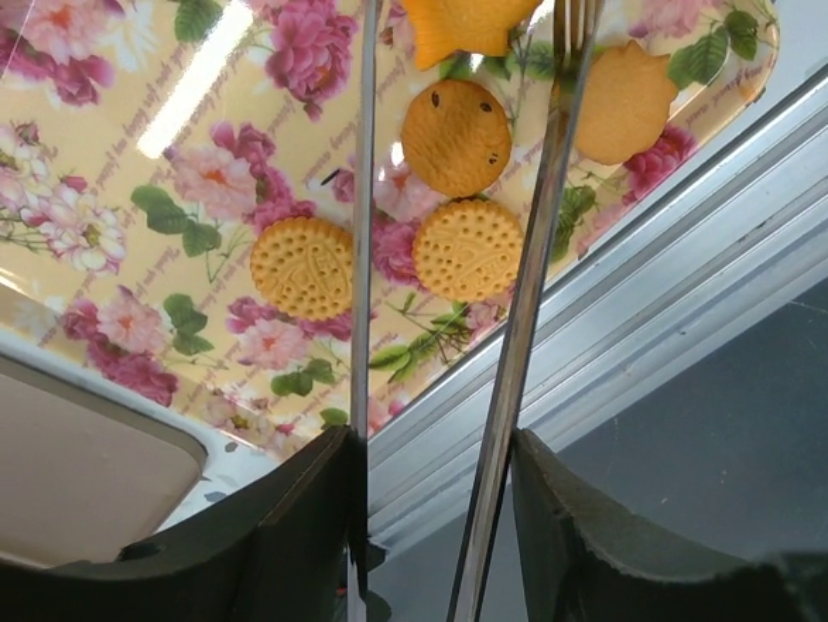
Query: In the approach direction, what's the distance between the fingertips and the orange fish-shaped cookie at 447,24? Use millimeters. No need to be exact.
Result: 110 millimeters
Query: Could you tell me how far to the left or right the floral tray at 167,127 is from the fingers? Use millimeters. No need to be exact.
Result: 101 millimeters to the left
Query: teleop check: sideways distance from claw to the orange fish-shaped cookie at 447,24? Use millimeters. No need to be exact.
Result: 4 millimeters to the right
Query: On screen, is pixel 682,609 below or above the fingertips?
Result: below
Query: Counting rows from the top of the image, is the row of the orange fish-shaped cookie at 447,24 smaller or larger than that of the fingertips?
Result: smaller
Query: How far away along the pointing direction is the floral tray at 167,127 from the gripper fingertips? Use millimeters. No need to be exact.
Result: 116 millimeters
